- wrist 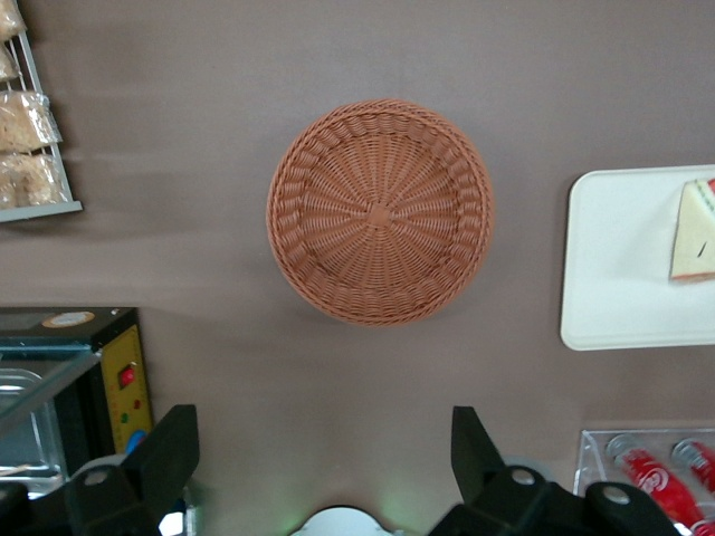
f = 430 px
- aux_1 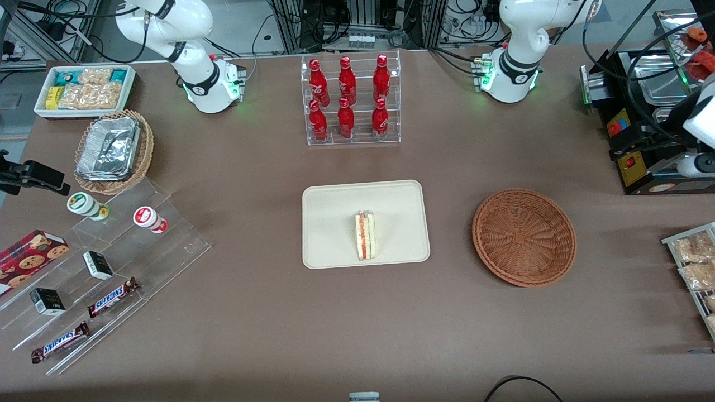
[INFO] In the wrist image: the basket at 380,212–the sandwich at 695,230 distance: 44 cm
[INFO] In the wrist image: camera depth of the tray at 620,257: 63 cm
